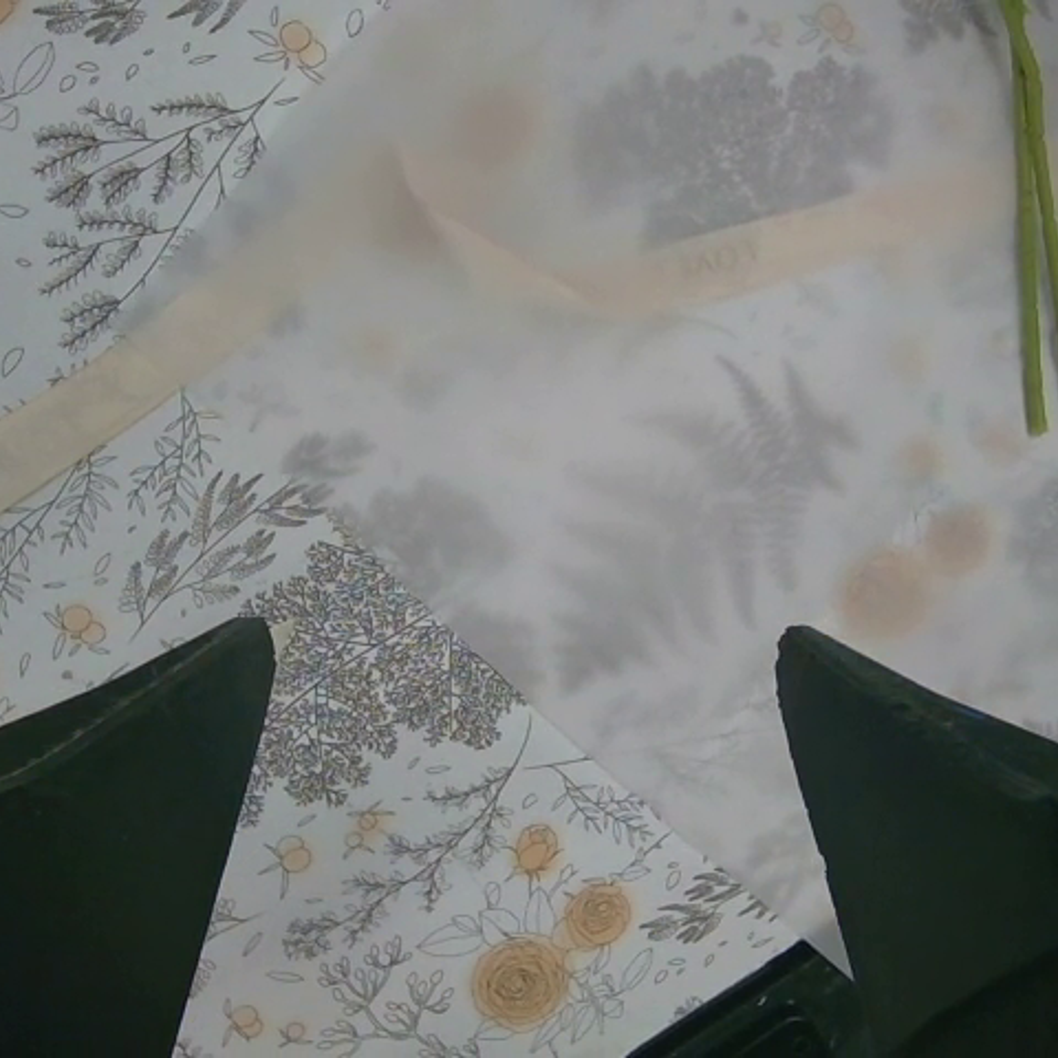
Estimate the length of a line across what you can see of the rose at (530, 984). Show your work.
True size ≈ 3.8 cm
Edge pixels: (472, 984), (565, 984)
Size in the image = 565 − 472 = 93 px
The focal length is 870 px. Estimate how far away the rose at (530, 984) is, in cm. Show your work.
Distance from the camera = focal length × true size / size in the image = 870 × 3.8 / 93 = 35.5 cm
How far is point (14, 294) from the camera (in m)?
0.295
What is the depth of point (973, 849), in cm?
8.5
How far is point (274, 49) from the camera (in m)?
0.300
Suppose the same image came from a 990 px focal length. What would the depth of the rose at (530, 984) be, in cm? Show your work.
Distance from the camera = focal length × true size / size in the image = 990 × 3.8 / 93 = 40.5 cm
